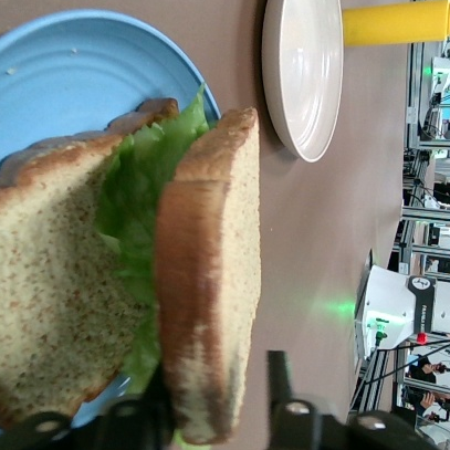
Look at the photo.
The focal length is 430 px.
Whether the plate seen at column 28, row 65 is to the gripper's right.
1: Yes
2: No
2
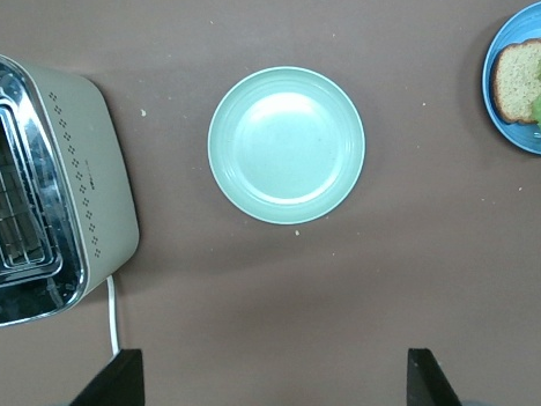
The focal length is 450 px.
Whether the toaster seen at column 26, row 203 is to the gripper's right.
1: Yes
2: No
2
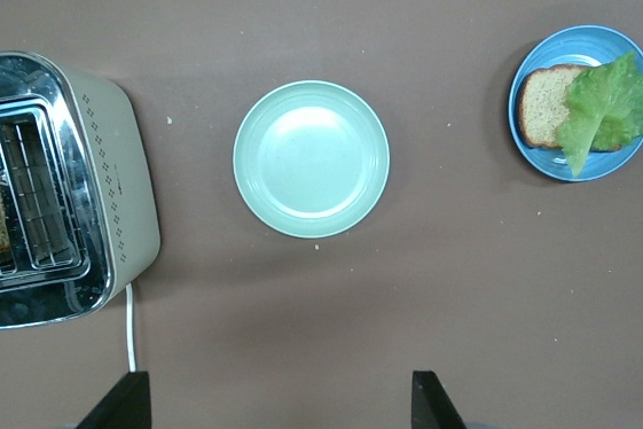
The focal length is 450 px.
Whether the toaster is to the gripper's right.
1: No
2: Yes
1
